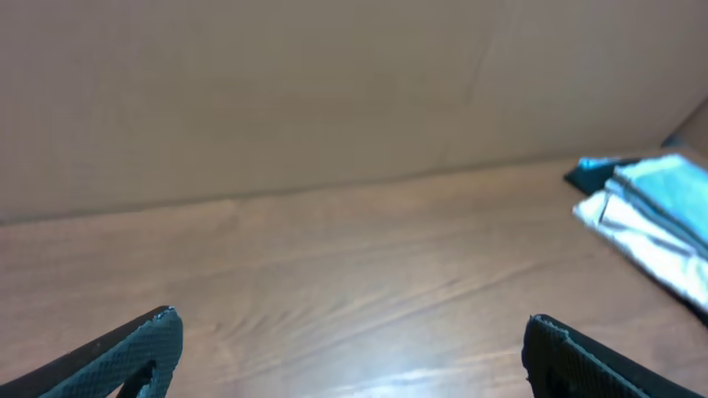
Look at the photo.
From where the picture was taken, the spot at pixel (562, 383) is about 3.2 inches away.
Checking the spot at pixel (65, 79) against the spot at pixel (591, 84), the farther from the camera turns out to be the spot at pixel (591, 84).
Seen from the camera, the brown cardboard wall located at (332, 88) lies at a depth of 21.9 inches.
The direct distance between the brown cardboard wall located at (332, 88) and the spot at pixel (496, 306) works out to 16.5 inches.
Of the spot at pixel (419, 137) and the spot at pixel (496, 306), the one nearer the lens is the spot at pixel (496, 306).
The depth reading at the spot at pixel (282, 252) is 23.4 inches.
